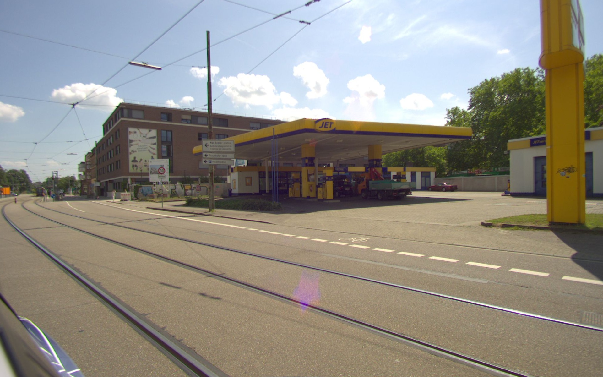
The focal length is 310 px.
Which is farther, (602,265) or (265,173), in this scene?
(265,173)

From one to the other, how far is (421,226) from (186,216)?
523 inches

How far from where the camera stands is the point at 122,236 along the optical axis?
10592 mm

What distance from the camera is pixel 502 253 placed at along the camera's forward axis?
6.57 m

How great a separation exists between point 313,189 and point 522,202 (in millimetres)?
14351

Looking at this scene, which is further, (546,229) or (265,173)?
(265,173)

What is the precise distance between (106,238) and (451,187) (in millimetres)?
43584

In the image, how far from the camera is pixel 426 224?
1140cm

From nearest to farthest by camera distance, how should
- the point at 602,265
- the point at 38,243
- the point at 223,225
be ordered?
the point at 602,265, the point at 38,243, the point at 223,225

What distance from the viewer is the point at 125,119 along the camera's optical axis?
58863mm

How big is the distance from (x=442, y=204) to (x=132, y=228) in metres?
16.9

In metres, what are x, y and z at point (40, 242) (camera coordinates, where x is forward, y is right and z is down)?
(9.53, -7.78, 1.62)

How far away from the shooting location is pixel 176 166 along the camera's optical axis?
63780 mm

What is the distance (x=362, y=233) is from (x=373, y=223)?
2.25m

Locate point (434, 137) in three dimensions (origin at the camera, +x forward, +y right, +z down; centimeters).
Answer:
(2364, 1038, -366)

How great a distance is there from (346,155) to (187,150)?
130 ft

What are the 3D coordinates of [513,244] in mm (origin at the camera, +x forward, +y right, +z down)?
(7554, 5224, 1347)

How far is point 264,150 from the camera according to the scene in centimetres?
2988

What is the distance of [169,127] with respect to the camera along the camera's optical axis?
6314 centimetres

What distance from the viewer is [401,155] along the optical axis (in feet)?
174

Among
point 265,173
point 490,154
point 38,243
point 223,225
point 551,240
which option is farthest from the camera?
point 490,154

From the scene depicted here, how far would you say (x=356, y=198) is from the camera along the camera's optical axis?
27757 mm

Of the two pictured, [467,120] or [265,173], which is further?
[467,120]
